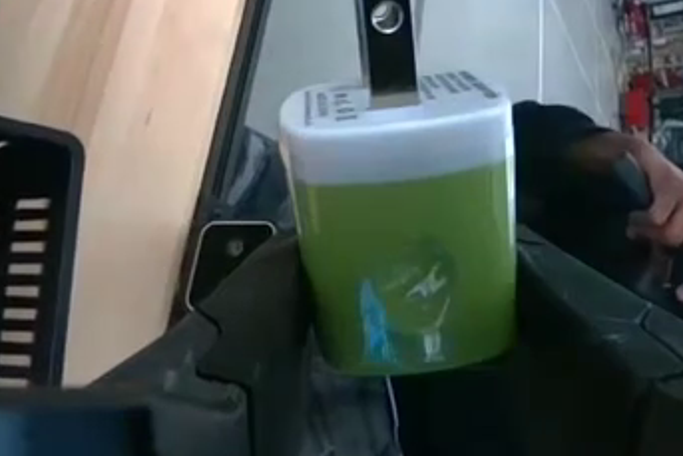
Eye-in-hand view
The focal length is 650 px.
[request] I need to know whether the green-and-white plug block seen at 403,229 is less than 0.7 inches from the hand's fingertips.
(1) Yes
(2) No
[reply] 2
